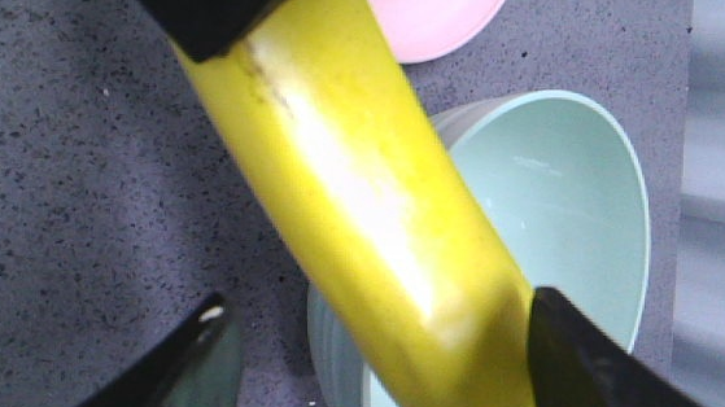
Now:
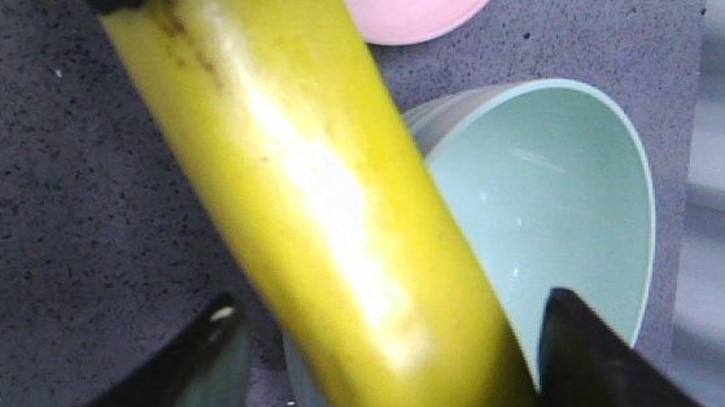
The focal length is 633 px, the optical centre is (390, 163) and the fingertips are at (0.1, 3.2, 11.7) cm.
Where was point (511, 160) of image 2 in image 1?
[513, 167]
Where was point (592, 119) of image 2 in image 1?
[588, 129]
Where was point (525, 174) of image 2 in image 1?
[527, 181]
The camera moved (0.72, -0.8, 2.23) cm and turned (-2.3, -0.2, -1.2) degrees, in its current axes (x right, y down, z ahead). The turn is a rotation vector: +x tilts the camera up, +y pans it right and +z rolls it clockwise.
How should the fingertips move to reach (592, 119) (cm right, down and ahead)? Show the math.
Same point in image 1: (588, 129)
Lens distortion: small, but the shift is too small to rely on once the turn is undone
Estimated depth ≈ 28.9 cm
Right of the camera = (x − centre x) × depth ÷ focal length = (592 − 390) × 28.9 ÷ 633 = 9.2 cm
Down from the camera = (y − centre y) × depth ÷ focal length = (119 − 163) × 28.9 ÷ 633 = -2.0 cm
From the fingertips = (right, down, depth) − fingertips = (9.2, -2.0, 28.9) − (0.1, 3.2, 11.7) = (9.1, -5.2, 17.2) cm
Is that point where the fingertips would close? no
